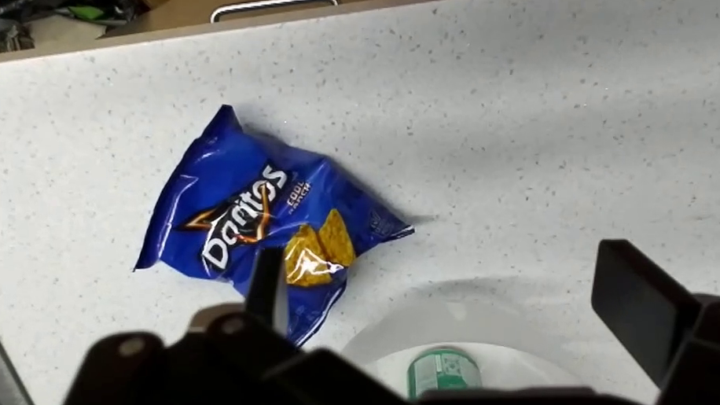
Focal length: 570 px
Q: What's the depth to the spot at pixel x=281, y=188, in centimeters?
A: About 35.8 cm.
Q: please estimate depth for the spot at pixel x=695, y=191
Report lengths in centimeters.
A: About 37.9 cm.
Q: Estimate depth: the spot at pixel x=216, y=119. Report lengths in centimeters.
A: About 33.9 cm.
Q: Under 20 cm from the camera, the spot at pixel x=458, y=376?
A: No.
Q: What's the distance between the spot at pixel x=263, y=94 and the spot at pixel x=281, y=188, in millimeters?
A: About 60 mm.
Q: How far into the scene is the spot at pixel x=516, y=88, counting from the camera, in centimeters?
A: About 35.0 cm.
